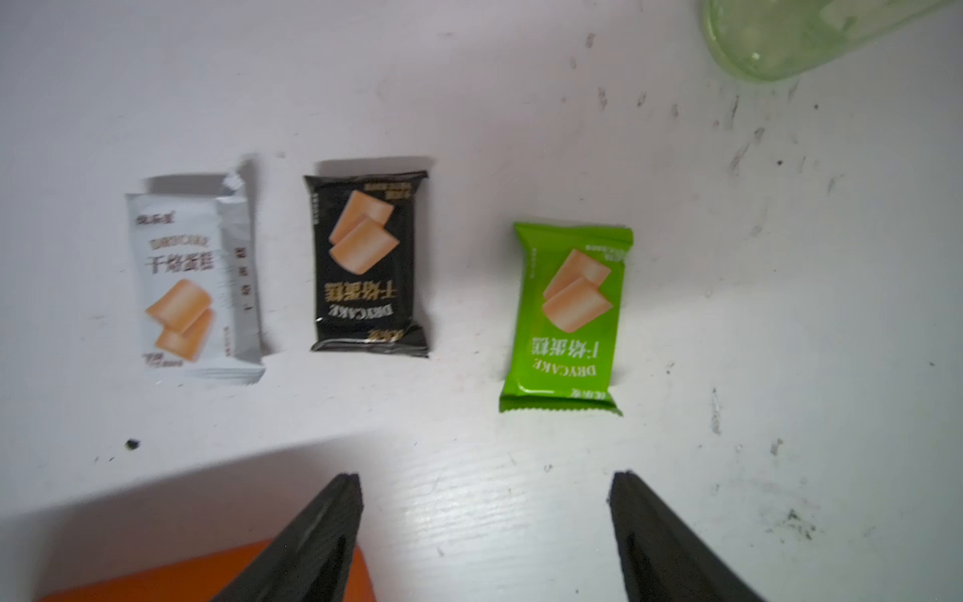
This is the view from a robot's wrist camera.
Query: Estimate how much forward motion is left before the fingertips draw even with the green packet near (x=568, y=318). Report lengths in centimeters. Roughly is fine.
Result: Still 6 centimeters.
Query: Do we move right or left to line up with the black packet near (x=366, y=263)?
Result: Left!
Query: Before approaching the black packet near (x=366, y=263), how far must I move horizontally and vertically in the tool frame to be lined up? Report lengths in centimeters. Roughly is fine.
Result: Move 5 centimeters left and 4 centimeters up.
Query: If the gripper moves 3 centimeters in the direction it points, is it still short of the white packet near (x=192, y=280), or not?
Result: Yes.
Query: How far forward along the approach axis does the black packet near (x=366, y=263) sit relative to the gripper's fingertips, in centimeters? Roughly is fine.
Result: 7 centimeters along the approach axis.
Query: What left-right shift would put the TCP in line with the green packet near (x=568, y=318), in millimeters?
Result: It's 36 millimeters right.
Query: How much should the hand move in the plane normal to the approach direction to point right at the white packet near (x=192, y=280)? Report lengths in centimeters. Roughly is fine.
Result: It's 13 centimeters left and 3 centimeters up.
